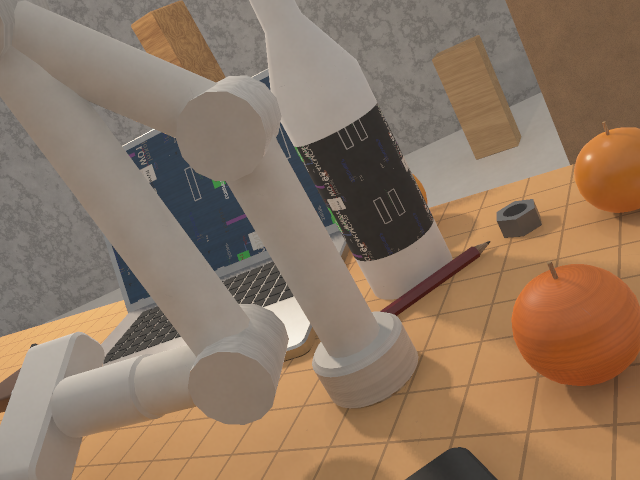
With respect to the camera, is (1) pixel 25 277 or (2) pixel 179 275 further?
(1) pixel 25 277

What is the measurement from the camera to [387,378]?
0.409m

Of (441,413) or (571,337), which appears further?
(441,413)

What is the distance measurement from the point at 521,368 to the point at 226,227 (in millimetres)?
474

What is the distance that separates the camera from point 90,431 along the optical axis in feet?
1.421

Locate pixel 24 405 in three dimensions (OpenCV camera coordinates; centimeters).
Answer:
(-21.2, 11.9, 45.4)

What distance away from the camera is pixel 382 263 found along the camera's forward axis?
0.520 meters

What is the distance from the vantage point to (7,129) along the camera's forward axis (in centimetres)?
393.4

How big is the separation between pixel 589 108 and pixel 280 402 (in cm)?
150.7

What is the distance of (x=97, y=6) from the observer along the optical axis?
357.6cm

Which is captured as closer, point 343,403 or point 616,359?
point 616,359

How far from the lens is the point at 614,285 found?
31.8cm

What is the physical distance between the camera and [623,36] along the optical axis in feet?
5.181

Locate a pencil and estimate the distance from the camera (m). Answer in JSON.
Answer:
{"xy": [435, 279], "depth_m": 0.512}

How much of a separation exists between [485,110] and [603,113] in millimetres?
1243

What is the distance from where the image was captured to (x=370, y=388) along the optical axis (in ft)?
1.340

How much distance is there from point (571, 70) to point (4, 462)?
1628mm

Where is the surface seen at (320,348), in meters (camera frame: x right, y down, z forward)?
(0.000, 0.076, 0.445)
